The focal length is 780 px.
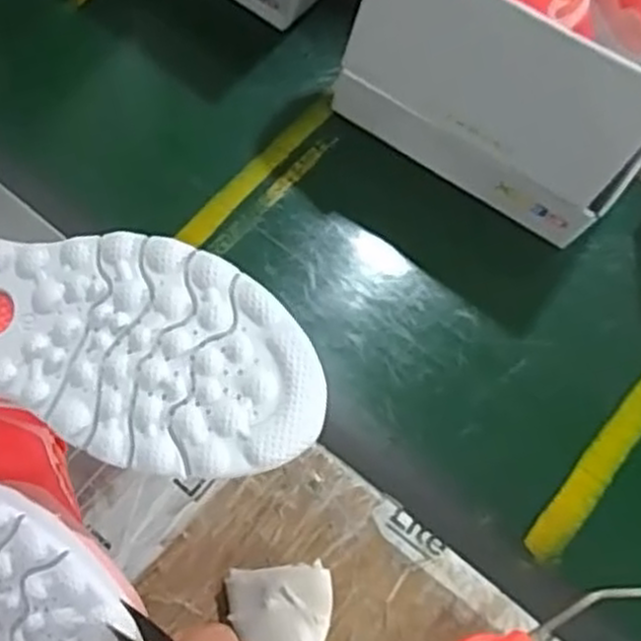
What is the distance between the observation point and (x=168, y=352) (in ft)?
0.95

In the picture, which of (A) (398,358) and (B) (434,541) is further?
(A) (398,358)

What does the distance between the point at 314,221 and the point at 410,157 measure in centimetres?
11.1

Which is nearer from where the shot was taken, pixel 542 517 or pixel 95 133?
pixel 542 517

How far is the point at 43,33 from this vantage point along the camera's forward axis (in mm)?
713

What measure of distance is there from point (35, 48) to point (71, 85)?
0.05m

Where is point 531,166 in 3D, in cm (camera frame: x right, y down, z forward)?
(15.2, -11.7, 65.9)

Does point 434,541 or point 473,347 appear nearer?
point 434,541

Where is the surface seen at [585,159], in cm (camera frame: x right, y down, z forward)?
(18.2, -11.6, 63.5)

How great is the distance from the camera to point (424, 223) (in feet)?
2.37

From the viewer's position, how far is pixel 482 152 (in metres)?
0.66

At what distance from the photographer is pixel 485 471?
619 millimetres

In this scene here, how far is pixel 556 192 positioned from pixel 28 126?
0.45 m

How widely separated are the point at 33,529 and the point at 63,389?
5.5cm

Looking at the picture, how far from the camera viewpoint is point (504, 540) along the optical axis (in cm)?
60.0

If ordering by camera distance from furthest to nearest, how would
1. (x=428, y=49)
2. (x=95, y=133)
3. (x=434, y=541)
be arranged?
(x=95, y=133), (x=428, y=49), (x=434, y=541)

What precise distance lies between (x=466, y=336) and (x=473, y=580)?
0.634 feet

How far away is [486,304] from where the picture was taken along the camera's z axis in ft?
2.28

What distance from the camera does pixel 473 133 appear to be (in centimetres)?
65.3

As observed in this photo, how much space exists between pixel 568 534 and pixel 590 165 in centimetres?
26.8

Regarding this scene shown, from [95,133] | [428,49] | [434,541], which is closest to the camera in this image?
[434,541]

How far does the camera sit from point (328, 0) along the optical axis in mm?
753

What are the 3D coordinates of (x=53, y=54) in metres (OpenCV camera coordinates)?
(-0.253, -0.253, 0.711)
